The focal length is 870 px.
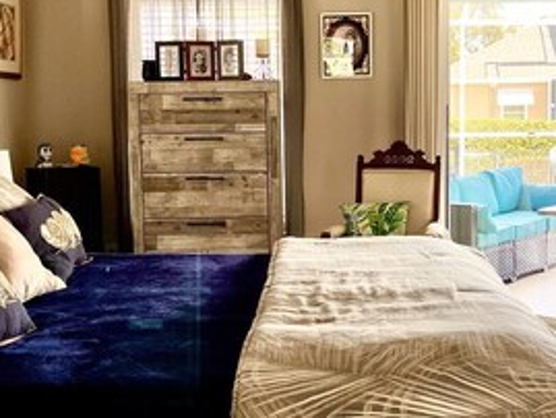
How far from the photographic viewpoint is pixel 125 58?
18.9 ft

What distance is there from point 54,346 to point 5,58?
357 cm

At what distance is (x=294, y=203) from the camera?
5.85 metres

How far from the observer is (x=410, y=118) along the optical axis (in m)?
5.66

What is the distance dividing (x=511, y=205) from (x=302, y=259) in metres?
2.69

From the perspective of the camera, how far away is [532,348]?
6.57 feet

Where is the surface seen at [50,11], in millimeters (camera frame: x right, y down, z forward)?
(-1503, -1313, 5845)

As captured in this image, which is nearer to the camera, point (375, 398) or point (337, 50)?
point (375, 398)

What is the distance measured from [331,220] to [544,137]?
1.58 m

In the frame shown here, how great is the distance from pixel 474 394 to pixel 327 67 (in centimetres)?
419

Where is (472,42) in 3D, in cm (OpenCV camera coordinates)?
(126, -108, 552)

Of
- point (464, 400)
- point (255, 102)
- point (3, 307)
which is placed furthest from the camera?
point (255, 102)

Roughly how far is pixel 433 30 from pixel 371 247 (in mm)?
2556

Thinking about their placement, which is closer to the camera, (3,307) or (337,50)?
(3,307)

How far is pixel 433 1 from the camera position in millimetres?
5520

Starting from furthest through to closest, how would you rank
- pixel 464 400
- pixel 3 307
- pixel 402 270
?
pixel 402 270 > pixel 3 307 > pixel 464 400

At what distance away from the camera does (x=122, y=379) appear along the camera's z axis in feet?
6.72

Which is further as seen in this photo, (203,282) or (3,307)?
(203,282)

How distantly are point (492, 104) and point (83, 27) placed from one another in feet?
9.02

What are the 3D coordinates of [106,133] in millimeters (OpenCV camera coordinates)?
(-1150, -511, 5922)

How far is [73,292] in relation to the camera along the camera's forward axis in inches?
122

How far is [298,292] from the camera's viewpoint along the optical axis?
8.71 ft

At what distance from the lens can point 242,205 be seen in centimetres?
535
